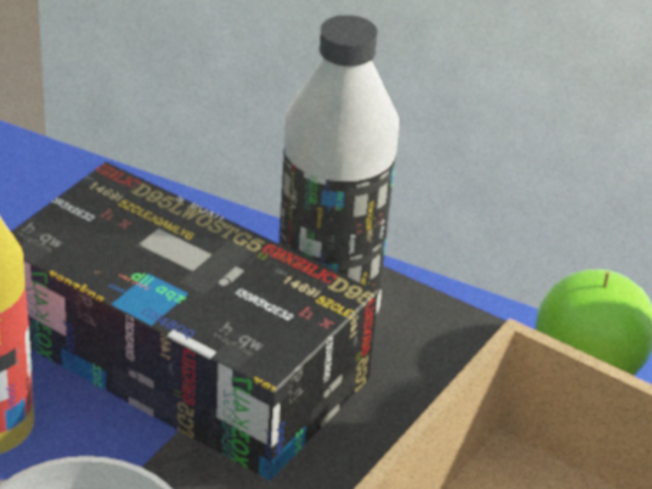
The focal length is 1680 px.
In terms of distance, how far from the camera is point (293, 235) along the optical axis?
938 millimetres

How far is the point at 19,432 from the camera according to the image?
888mm

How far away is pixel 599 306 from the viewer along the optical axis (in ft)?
2.995

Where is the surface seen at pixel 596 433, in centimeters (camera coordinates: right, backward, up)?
(14.1, -87.6, -9.8)

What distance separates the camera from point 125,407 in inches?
36.17

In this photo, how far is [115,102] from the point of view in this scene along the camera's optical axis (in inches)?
60.09

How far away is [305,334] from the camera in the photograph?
0.871 metres

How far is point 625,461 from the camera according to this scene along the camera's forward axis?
874 millimetres

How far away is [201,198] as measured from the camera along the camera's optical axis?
1.066m

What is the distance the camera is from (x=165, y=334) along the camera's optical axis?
34.10 inches
